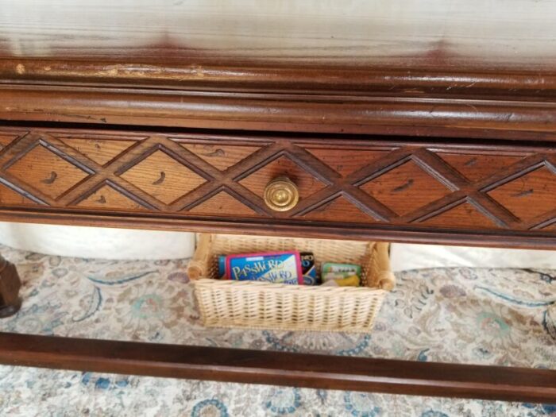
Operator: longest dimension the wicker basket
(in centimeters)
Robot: I'd put the wicker basket at 36.1 centimetres.
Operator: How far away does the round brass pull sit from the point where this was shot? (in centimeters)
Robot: That's 76.7 centimetres.
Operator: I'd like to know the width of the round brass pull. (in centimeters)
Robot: 4.1 centimetres
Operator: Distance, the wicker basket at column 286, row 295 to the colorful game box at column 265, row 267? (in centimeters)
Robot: Around 8.2 centimetres.
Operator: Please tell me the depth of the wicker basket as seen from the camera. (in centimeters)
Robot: It's roughly 117.6 centimetres from the lens.
